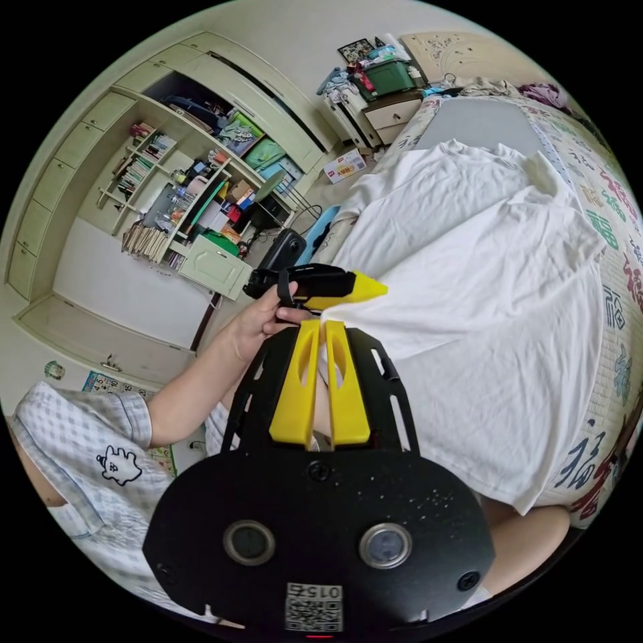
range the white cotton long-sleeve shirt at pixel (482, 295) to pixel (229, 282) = 208 cm
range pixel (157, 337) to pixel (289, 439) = 251 cm
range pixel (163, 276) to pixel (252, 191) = 128 cm
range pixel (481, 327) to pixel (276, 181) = 159 cm
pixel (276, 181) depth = 117 cm
